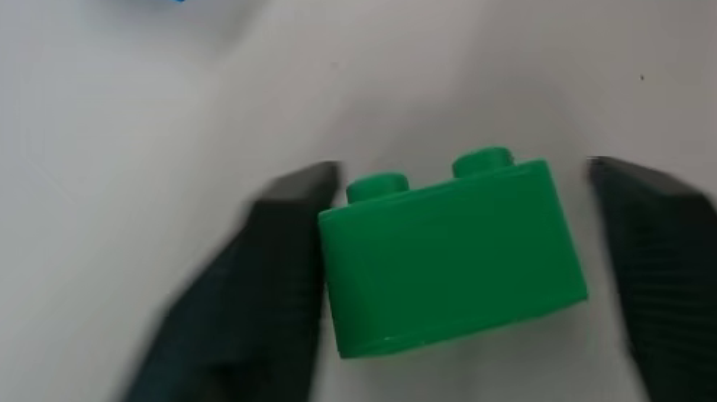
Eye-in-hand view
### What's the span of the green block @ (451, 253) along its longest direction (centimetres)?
3.7 cm.

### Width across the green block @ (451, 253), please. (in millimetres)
22 mm.

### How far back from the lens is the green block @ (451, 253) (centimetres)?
8.5 cm.

